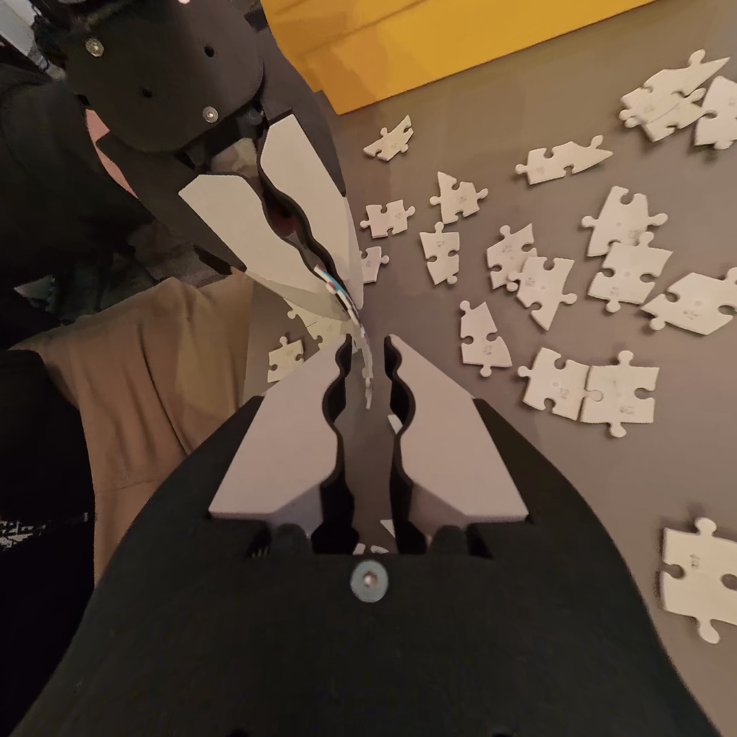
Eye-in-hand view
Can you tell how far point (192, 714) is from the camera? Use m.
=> 0.037
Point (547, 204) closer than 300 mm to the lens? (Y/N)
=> Y
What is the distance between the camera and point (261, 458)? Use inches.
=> 2.9
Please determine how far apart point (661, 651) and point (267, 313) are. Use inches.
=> 9.9
